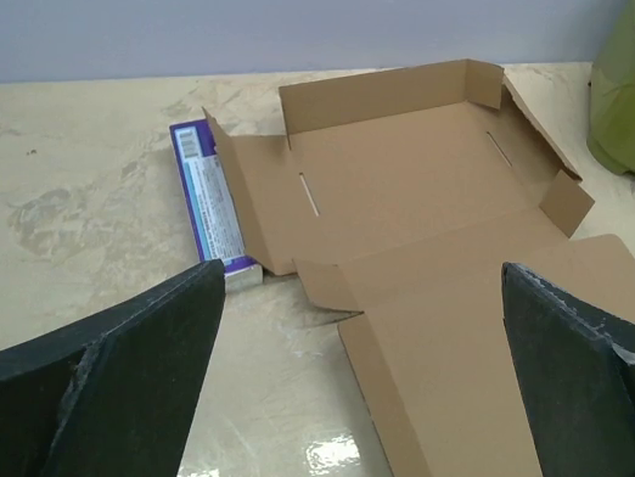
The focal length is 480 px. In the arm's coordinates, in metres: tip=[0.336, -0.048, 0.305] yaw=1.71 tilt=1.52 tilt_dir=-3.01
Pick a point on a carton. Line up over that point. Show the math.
Carton: at (416, 178)
Where the gripper would land: (317, 451)
Error right in the image ≈ 0.092 m
Error up in the image ≈ 0.290 m
Image right, in the arm's axes = (cos(yaw), sin(yaw)) = (cos(1.71), sin(1.71)) = (-0.139, 0.990)
Image up, in the arm's axes = (-sin(yaw), cos(yaw)) = (-0.990, -0.139)
Move = error right * image right + error up * image up = 0.092 * (-0.139, 0.990) + 0.290 * (-0.990, -0.139) = (-0.300, 0.051) m
Target = tip + move = (0.336, -0.048) + (-0.300, 0.051) = (0.036, 0.003) m
Length of the move = sqrt((-0.300)^2 + 0.051^2) = 0.304 m
Lined up to begin with (within 0.02 m)? 0.304 >= 0.02, so no
